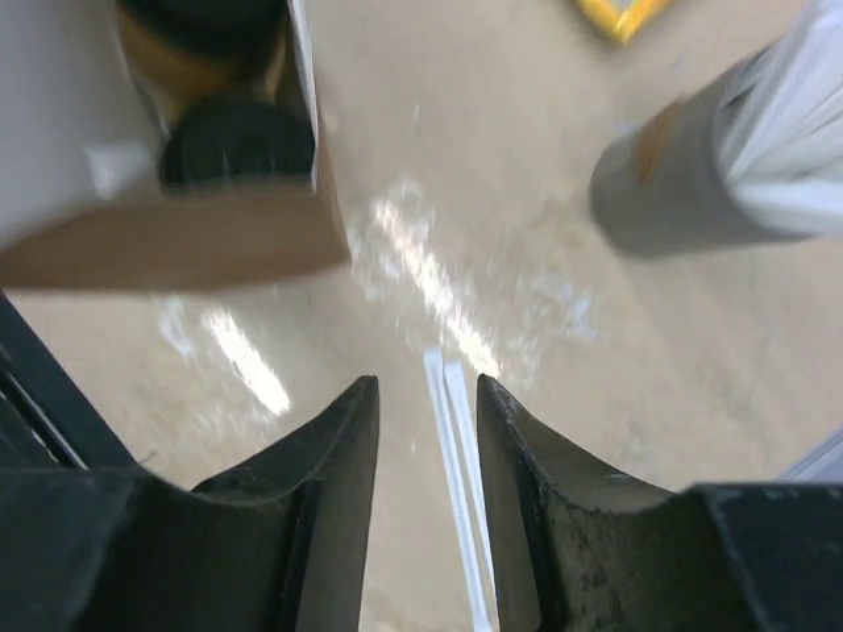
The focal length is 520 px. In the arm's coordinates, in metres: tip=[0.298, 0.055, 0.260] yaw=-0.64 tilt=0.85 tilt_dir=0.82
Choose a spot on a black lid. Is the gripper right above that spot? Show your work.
Black lid: at (232, 137)
Spot straight below the gripper: (388, 337)
Gap right in the picture: about -0.084 m
Gap up in the picture: about 0.108 m
Picture right, in the arm's axes = (cos(yaw), sin(yaw)) = (cos(-0.64), sin(-0.64)) = (0.802, -0.597)
Picture up, in the arm's axes = (-sin(yaw), cos(yaw)) = (0.597, 0.802)
Move = gap right * picture right + gap up * picture up = -0.084 * (0.802, -0.597) + 0.108 * (0.597, 0.802) = (-0.003, 0.137) m
New position = tip + move = (0.298, 0.055) + (-0.003, 0.137) = (0.295, 0.192) m
Distance to move = sqrt((-0.003)^2 + 0.137^2) = 0.137 m
Lined up (within 0.02 m)? 0.137 >= 0.02, so no
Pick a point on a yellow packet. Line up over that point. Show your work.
Yellow packet: at (613, 20)
Spot straight below the gripper: (388, 337)
Gap right in the picture: about 0.164 m
Gap up in the picture: about 0.235 m
Picture right, in the arm's axes = (cos(yaw), sin(yaw)) = (cos(-0.64), sin(-0.64)) = (0.802, -0.597)
Picture up, in the arm's axes = (-sin(yaw), cos(yaw)) = (0.597, 0.802)
Move = gap right * picture right + gap up * picture up = 0.164 * (0.802, -0.597) + 0.235 * (0.597, 0.802) = (0.272, 0.091) m
New position = tip + move = (0.298, 0.055) + (0.272, 0.091) = (0.570, 0.146) m
Distance to move = sqrt(0.272^2 + 0.091^2) = 0.287 m
Lined up to begin with (within 0.02 m)? 0.287 >= 0.02, so no
